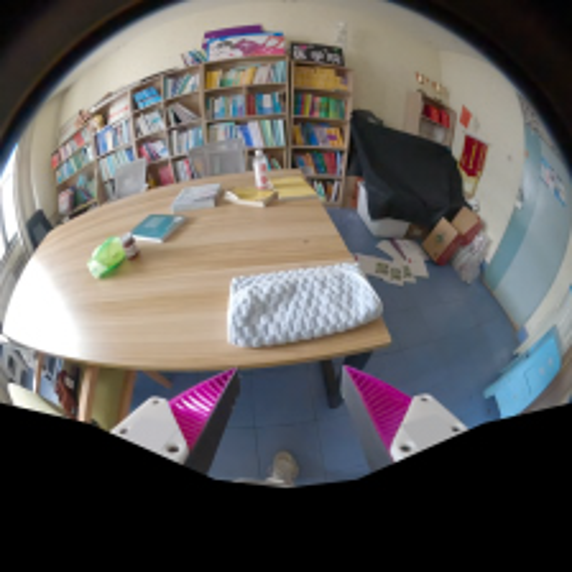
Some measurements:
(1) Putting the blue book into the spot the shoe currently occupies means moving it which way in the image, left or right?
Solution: Right
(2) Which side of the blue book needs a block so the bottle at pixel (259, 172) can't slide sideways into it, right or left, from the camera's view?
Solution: Right
